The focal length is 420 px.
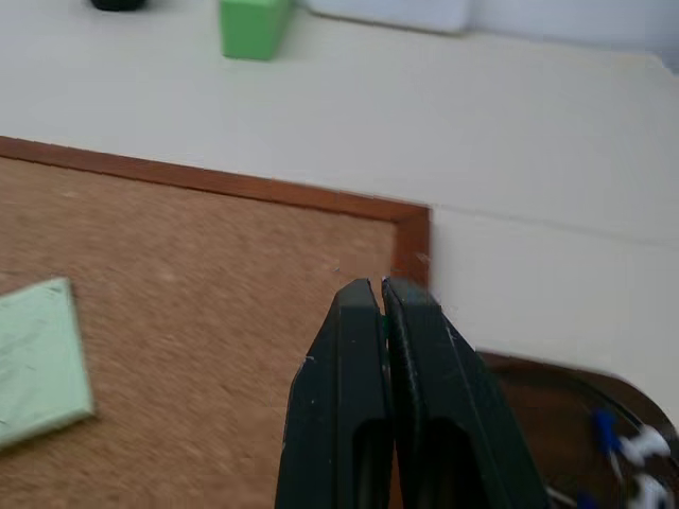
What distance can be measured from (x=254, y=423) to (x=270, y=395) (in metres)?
0.011

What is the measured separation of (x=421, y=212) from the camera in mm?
221

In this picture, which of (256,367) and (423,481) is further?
(256,367)

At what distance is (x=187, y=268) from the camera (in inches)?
7.21

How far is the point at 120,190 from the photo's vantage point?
0.218 m

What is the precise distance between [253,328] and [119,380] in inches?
1.95

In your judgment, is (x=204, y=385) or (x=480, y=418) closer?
(x=480, y=418)

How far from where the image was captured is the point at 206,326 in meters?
0.163

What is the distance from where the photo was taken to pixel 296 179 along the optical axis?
24.7cm

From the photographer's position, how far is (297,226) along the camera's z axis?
20.9 cm

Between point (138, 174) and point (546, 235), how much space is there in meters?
0.228

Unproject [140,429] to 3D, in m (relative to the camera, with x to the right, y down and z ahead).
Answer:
(-0.062, 0.056, 0.133)

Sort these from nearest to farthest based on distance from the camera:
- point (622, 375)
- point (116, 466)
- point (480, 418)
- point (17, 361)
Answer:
point (480, 418), point (116, 466), point (17, 361), point (622, 375)

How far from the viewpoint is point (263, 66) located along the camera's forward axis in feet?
1.213

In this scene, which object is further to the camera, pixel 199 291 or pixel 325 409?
pixel 199 291

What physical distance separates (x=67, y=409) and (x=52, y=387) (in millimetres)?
11

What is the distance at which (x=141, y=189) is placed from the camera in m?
0.221

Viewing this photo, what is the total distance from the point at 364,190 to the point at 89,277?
14.8 centimetres

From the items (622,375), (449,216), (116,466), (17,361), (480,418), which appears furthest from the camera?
(449,216)

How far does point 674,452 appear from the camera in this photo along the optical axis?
144mm

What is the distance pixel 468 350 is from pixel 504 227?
0.182 metres

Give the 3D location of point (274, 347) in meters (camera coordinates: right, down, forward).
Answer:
(-0.023, 0.035, 0.159)

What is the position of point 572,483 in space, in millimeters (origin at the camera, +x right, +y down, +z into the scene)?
(78, 75, 135)
